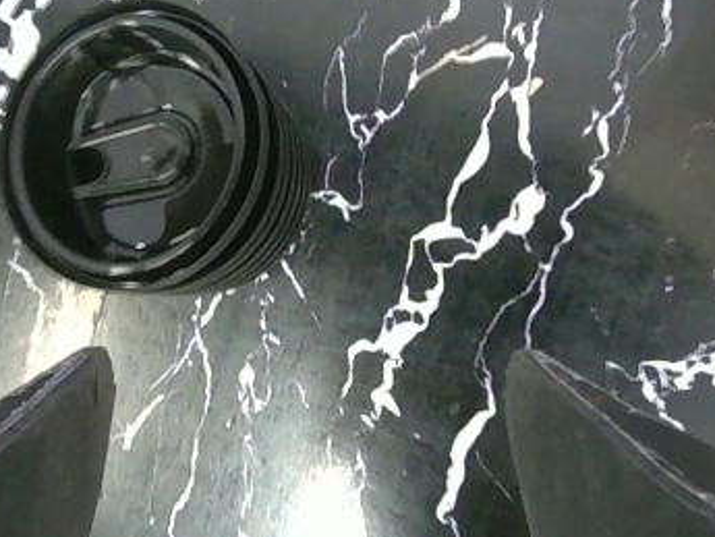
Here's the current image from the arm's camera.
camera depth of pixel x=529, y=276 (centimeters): 33.0
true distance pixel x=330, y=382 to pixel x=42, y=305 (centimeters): 12.6
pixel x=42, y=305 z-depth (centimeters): 33.8
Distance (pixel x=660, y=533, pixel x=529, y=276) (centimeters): 24.8
